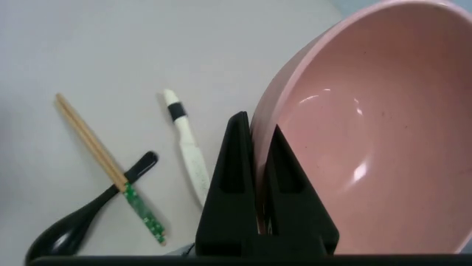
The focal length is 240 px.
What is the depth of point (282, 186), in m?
0.09
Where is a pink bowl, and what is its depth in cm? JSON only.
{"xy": [369, 125], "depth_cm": 16.6}
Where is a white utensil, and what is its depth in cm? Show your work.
Location: (188, 154)
Endpoints: (180, 150), (197, 144)
Apparent size = √((197 − 180)² + (150 − 144)²) = 18 px
True size ≈ 2.6 cm
Depth = focal length × true size ÷ apparent size = 240 × 2.6 ÷ 18 = 34.7 cm
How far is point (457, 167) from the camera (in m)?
0.15
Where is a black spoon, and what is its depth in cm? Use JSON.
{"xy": [81, 222], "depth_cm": 25.2}
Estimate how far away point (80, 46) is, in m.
0.39
